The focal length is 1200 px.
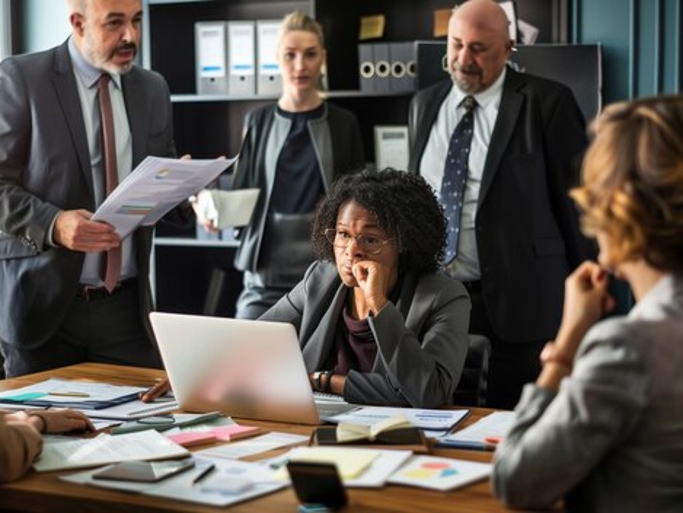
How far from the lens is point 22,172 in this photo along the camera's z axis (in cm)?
335

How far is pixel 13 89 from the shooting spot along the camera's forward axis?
332 cm

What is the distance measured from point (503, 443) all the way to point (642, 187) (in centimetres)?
43

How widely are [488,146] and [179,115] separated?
2.02 m

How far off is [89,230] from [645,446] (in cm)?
186

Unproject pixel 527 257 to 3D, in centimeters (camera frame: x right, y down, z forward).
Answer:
(59, 0, 380)

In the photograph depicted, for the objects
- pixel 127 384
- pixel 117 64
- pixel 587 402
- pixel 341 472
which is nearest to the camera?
pixel 587 402

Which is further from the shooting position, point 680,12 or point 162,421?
point 680,12

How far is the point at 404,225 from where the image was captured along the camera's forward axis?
2.90 m

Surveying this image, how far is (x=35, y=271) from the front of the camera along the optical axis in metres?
3.29

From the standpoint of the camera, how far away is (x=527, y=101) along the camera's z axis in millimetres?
3843

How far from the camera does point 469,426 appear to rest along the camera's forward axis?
236 centimetres

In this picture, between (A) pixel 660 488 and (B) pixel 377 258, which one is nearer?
(A) pixel 660 488

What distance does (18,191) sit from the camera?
10.6 feet

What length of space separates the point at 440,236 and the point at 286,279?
1685mm

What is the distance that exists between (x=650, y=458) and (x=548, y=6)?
3.52m

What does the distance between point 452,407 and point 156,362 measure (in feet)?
4.06

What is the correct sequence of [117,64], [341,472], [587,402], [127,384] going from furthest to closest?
[117,64]
[127,384]
[341,472]
[587,402]

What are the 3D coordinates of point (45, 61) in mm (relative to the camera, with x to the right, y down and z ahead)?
(-839, -552, 3385)

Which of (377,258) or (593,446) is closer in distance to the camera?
(593,446)

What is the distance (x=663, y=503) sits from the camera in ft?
5.15

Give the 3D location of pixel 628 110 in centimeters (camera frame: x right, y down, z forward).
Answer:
(38, -19, 160)

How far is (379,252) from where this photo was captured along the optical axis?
2.90 metres
